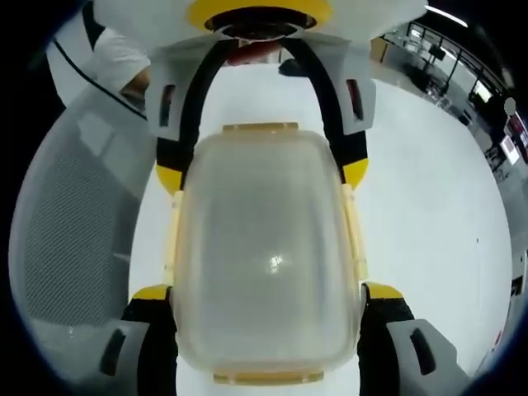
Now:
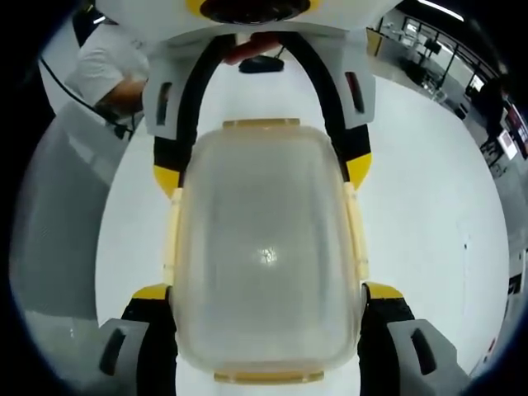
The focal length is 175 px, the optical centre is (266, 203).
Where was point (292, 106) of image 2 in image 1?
hidden
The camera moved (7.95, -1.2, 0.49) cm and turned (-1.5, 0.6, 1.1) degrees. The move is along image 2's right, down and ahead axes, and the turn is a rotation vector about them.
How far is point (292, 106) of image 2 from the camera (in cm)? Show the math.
Match in image 1: hidden, so can't triangulate
Depth ≈ 24.7 cm
